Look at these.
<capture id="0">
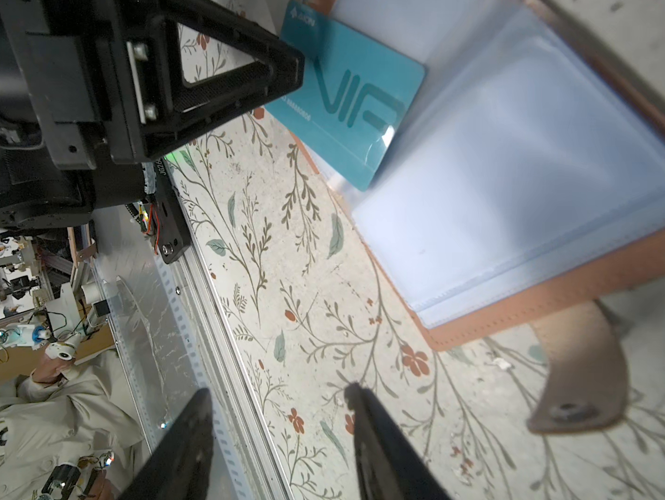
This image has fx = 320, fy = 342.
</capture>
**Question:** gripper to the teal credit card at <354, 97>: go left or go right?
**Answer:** right

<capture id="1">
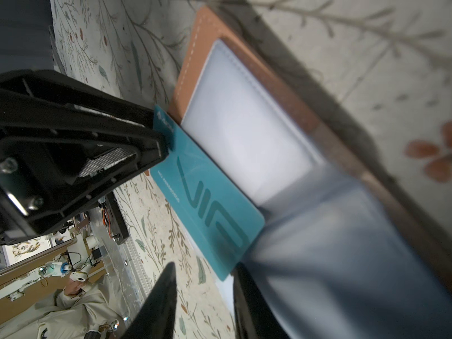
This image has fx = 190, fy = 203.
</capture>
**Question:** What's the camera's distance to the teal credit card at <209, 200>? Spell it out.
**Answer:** ten centimetres

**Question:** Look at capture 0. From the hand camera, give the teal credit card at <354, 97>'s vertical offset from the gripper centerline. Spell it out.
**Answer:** up seven centimetres

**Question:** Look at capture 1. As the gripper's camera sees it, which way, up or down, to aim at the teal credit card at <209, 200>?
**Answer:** up

